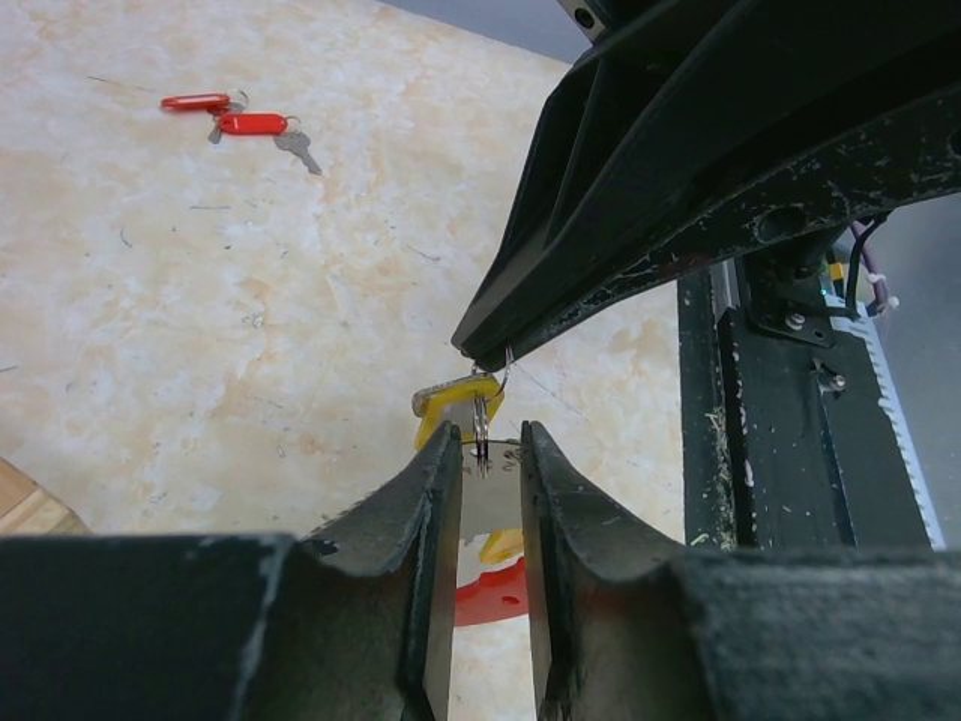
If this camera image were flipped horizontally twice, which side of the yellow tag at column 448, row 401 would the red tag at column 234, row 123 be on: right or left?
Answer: left
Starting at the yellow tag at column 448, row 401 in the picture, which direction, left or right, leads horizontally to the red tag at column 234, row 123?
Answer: left
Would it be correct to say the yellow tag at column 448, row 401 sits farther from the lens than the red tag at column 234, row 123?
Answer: no
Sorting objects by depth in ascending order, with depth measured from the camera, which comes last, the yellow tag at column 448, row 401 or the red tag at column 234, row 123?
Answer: the red tag
